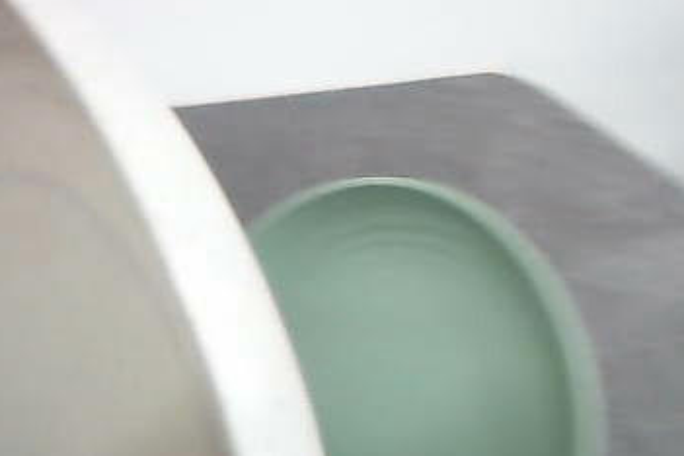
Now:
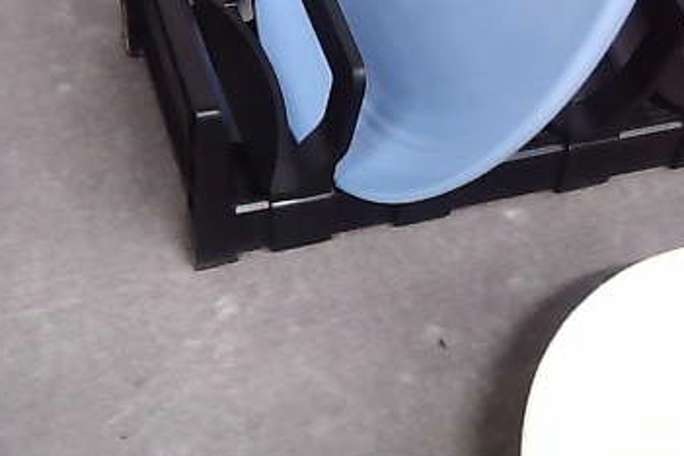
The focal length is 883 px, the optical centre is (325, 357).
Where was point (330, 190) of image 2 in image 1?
out of view
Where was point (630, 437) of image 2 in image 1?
out of view
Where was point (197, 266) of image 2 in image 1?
out of view
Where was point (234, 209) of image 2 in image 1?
out of view
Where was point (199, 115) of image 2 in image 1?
out of view
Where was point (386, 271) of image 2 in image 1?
out of view
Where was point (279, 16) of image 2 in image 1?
out of view
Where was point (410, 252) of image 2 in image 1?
out of view
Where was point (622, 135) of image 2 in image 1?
out of view
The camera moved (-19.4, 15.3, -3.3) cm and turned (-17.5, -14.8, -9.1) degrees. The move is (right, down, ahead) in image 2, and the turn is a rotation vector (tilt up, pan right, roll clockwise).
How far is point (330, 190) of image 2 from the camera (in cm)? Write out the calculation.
Same point in image 1: out of view, so can't triangulate
Depth by eye ≈ 32.5 cm
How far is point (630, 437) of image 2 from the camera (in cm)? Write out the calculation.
Same point in image 1: out of view, so can't triangulate
Depth by eye ≈ 31.5 cm
